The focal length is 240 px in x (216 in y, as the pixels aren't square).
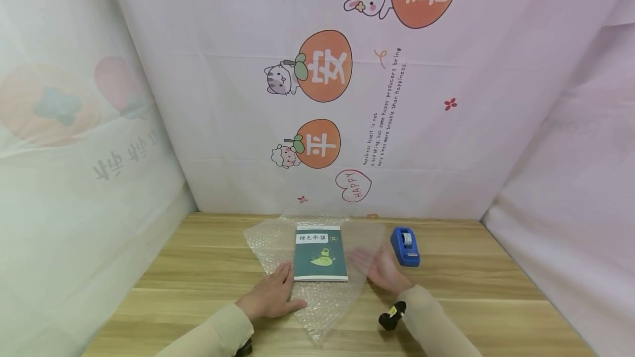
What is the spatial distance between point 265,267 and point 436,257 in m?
0.49

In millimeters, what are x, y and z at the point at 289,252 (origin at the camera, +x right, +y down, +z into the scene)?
(-63, 240, 680)

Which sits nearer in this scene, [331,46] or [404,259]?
[331,46]

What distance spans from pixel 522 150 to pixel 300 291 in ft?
2.42

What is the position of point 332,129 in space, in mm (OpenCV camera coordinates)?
(56, -143, 621)

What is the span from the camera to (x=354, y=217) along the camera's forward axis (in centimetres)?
81.1

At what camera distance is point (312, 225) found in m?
0.77

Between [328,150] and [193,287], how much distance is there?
0.51 metres

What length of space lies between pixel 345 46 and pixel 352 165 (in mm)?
328

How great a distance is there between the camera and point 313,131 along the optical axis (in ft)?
2.07

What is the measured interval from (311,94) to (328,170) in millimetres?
245

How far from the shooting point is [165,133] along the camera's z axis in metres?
0.67

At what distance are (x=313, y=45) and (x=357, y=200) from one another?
49.5 cm

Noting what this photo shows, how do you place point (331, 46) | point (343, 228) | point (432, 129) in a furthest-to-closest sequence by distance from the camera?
1. point (343, 228)
2. point (432, 129)
3. point (331, 46)

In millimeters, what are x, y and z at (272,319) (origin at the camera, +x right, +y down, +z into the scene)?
(-85, 343, 514)

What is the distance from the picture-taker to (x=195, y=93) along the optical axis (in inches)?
23.24

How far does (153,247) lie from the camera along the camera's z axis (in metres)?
0.64

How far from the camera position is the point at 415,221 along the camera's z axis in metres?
0.81

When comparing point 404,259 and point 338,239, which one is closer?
point 404,259

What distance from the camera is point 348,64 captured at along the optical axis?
1.728ft

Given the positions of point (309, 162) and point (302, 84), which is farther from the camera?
point (309, 162)

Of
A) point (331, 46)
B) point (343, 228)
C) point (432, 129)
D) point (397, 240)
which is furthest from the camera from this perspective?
point (343, 228)

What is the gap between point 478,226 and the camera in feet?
2.59
